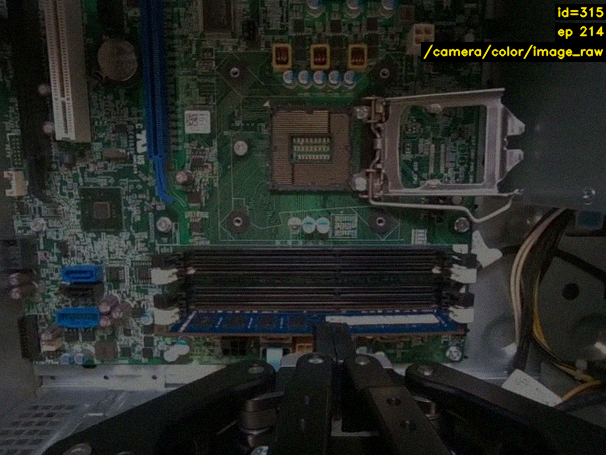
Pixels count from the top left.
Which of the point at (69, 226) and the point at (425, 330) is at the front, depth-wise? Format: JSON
{"result": "point at (425, 330)"}
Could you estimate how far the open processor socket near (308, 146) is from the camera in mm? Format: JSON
{"result_mm": 191}
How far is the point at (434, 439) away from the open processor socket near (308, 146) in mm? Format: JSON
{"result_mm": 146}
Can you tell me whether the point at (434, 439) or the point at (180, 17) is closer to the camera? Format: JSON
{"result": "point at (434, 439)"}
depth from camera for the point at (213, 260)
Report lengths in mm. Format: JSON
{"result_mm": 194}
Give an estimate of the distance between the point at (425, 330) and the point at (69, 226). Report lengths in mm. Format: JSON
{"result_mm": 187}
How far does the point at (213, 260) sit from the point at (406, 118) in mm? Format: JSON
{"result_mm": 123}
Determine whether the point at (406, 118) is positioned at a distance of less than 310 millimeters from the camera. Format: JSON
{"result": true}
